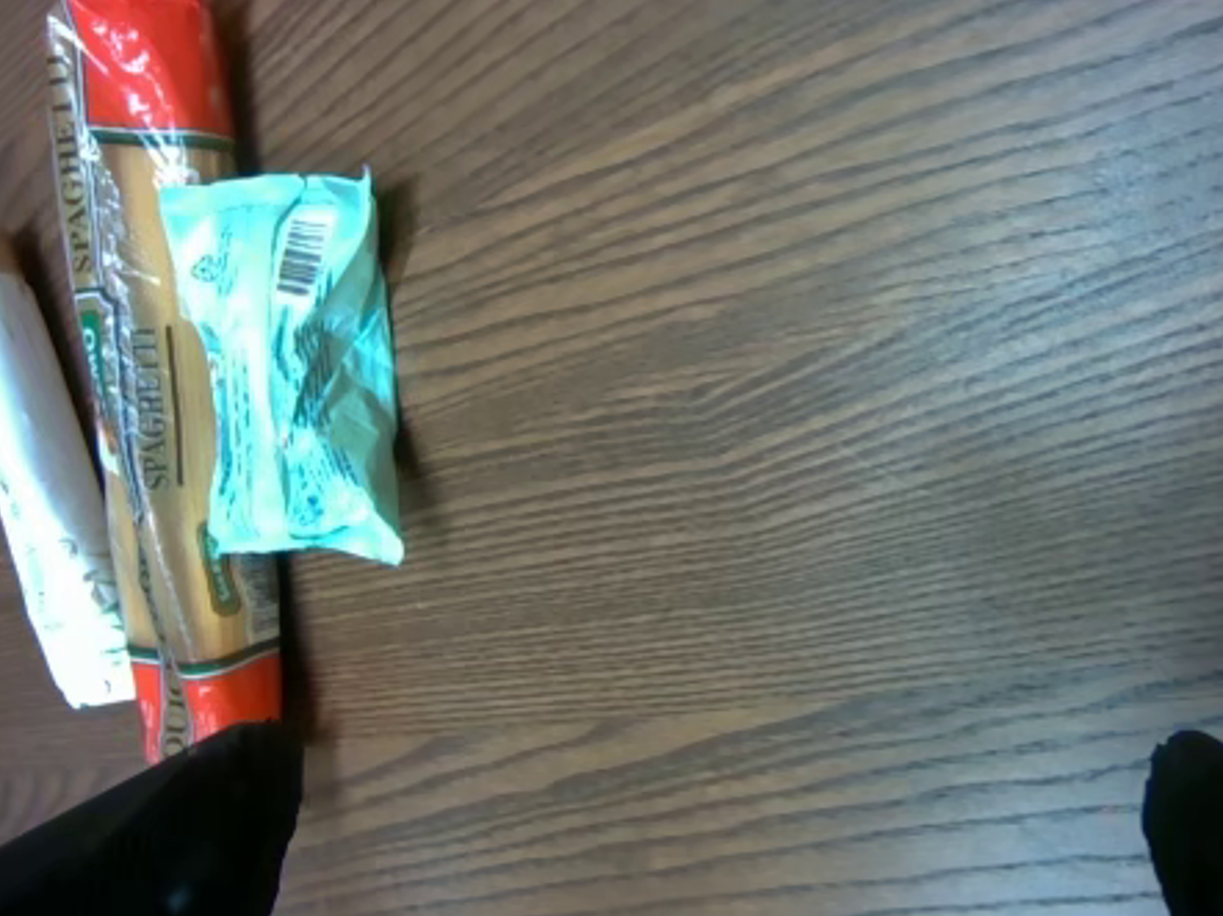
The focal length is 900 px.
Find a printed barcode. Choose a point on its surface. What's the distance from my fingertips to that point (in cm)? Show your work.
Where the fingertips would meet: pixel (720, 773), depth ~ 9.5 cm
Printed barcode: pixel (308, 228), depth ~ 27.6 cm
Forward = object depth - fingertip depth = 27.6 - 9.5 = 18.1 cm
Right of the fingertips ~ -12.7 cm
Down from the fingertips ~ -10.1 cm
Total distance = sqrt(forward**2 + right**2 + down**2) = sqrt(18.1**2 + (-12.7)**2 + (-10.1)**2) = 24.3 cm
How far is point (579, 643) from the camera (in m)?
0.279
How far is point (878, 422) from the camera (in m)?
0.227
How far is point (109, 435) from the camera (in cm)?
31.5
